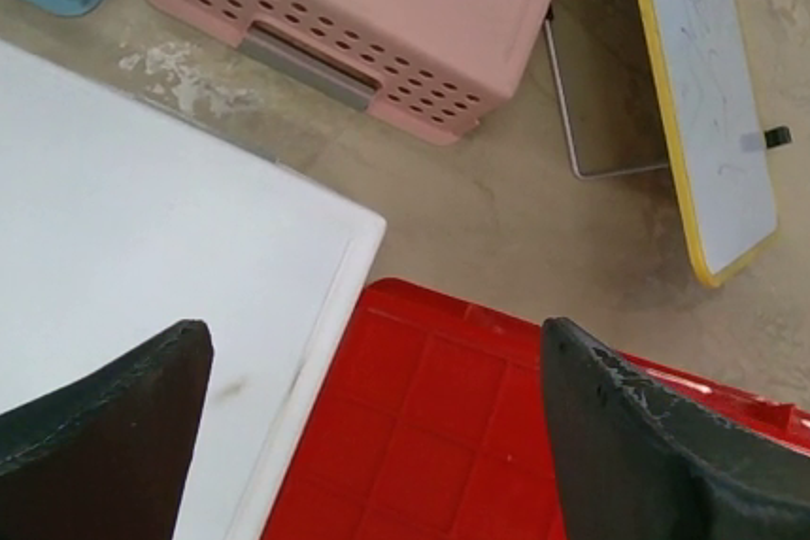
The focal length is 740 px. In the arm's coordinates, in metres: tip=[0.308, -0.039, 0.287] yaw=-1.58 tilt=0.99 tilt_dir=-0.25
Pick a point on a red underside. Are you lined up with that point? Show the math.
Red underside: at (442, 489)
Where the gripper would land if lowered vertically: (241, 314)
Offset right in the image: about 0.089 m
Offset up in the image: about -0.077 m
Image right, in the arm's axes = (cos(yaw), sin(yaw)) = (cos(-1.58), sin(-1.58)) = (-0.009, -1.000)
Image up, in the arm's axes = (-sin(yaw), cos(yaw)) = (1.000, -0.009)
Move = offset right * image right + offset up * image up = 0.089 * (-0.009, -1.000) + (-0.077) * (1.000, -0.009) = (-0.078, -0.088) m
Goal = tip + move = (0.308, -0.039) + (-0.078, -0.088) = (0.230, -0.127) m
Distance to move = sqrt((-0.078)^2 + (-0.088)^2) = 0.118 m
Lined up (within 0.02 m)? 0.118 >= 0.02, so no
